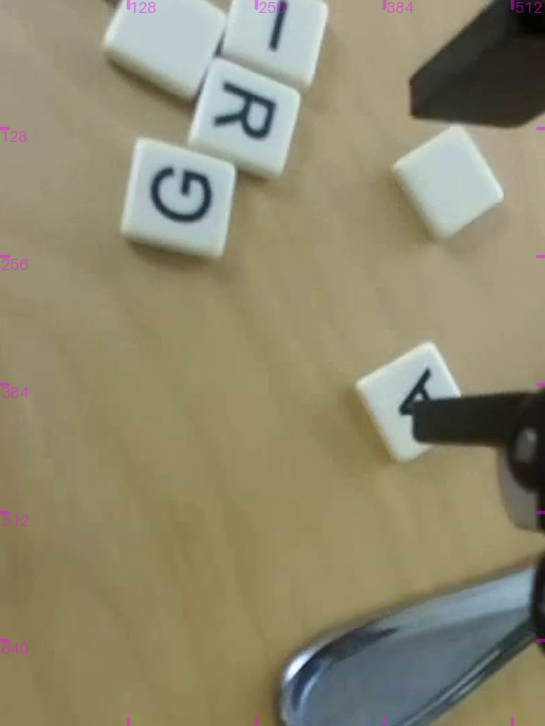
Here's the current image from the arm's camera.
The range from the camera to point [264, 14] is 0.195 m.
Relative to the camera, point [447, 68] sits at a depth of 0.150 m.
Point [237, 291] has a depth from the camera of 0.189 m.
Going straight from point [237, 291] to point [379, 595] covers 0.065 m.
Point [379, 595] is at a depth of 0.189 m.
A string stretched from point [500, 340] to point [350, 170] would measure 0.047 m.
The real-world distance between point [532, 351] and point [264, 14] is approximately 0.087 m.
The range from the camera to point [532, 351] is 0.208 m.
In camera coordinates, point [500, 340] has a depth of 0.206 m.
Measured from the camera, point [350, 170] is 0.201 m away.
